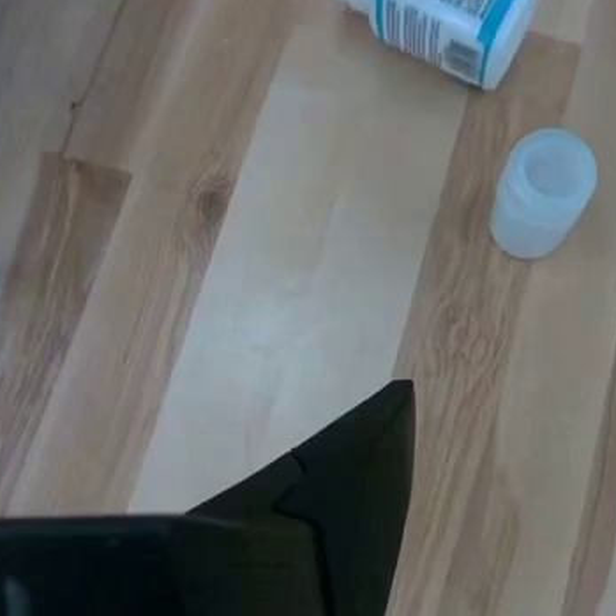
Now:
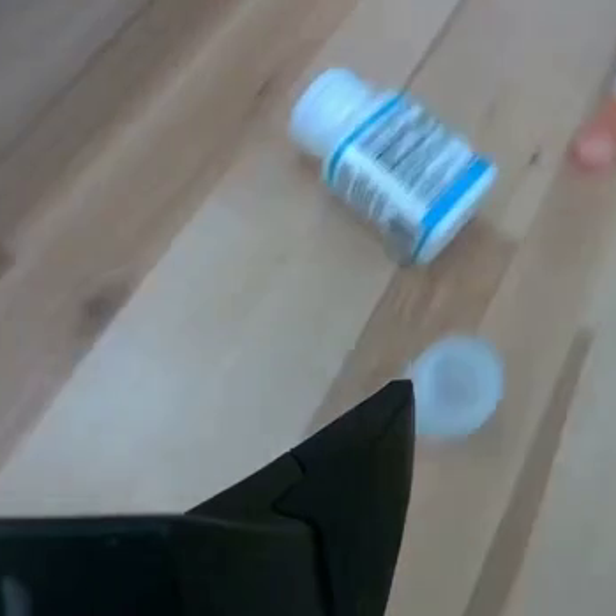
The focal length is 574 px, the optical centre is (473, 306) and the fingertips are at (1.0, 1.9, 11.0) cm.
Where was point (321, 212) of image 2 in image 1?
[378, 67]
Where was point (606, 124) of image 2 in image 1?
out of view
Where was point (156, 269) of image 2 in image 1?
[248, 155]
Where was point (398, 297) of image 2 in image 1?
[474, 126]
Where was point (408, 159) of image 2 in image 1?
out of view
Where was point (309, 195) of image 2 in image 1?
[364, 52]
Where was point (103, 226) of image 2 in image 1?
[192, 129]
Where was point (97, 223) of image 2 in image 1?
[186, 127]
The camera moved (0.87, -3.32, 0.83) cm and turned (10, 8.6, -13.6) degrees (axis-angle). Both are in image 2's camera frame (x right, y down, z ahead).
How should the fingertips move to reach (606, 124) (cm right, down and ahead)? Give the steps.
Same point in image 1: out of view, so can't triangulate
Estimated depth ≈ 28.2 cm
Right of the camera = (x - centre x) · depth / focal length = (606 - 473) · 28.2 / 574 = 6.5 cm
Down from the camera = (y - centre y) · depth / focal length = (124 - 306) · 28.2 / 574 = -8.9 cm
From the fingertips = (right, down, depth) - fingertips = (6.5, -8.9, 28.2) - (1.0, 1.9, 11.0) = (5.5, -10.8, 17.2) cm
Would the fingertips close on that exact spot? no
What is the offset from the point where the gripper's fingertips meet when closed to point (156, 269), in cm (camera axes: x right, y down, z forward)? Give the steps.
Same point in image 1: (248, 155)
Lens distortion: small
Without the rotation = (248, 155) rotated by (-10, -8.6, 13.6) degrees = (186, 191)
Parallax in y = 191 - 269 = -78 px
Pixels from centre = 191 - 306 = -115 px
Depth = (focal length · move down - pixels from centre · move ahead) / parallax = (574 · (-3.32) - (-115) · 0.83) / (-78) = (-1905.68 - (-95.45)) / (-78) = -1810.23 / (-78) = 23.2 cm
Right of the camera = (x - centre x) · depth / focal length = (156 - 473) · 23.2 / 574 = -12.8 cm
Down from the camera = (y - centre y) · depth / focal length = (269 - 306) · 23.2 / 574 = -1.5 cm
From the fingertips = (right, down, depth) - fingertips = (-12.8, -1.5, 23.2) - (1.0, 1.9, 11.0) = (-13.8, -3.4, 12.2) cm
Would the fingertips close on that exact spot? no
